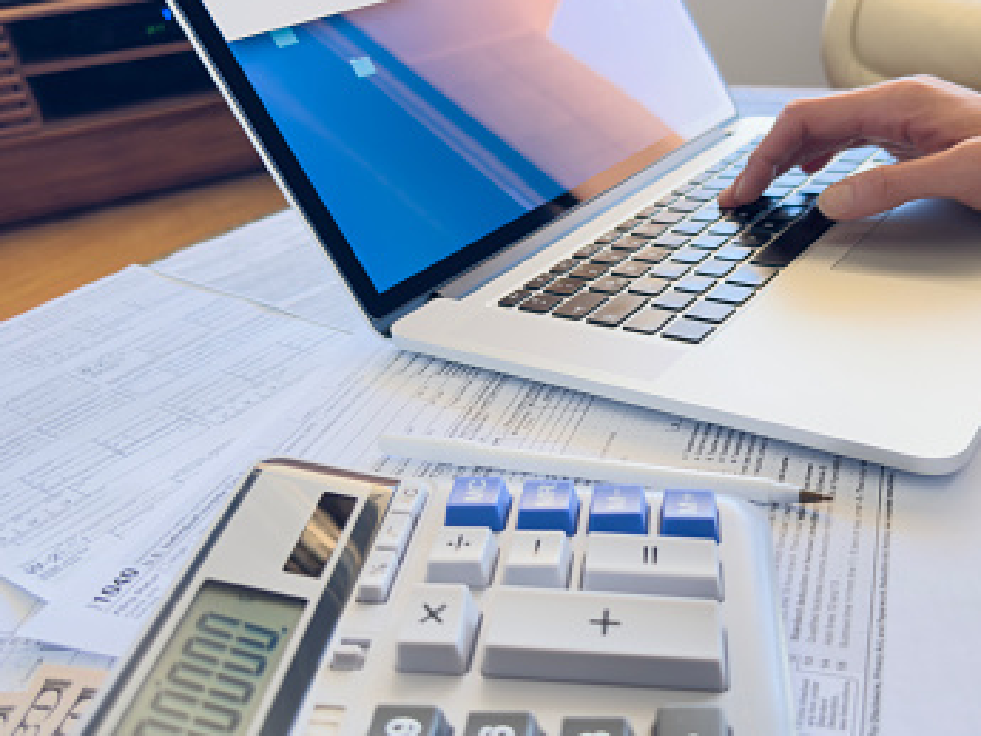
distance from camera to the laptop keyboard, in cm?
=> I'd say 69.8 centimeters.
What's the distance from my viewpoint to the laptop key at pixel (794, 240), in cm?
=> Close to 71.2 centimeters.
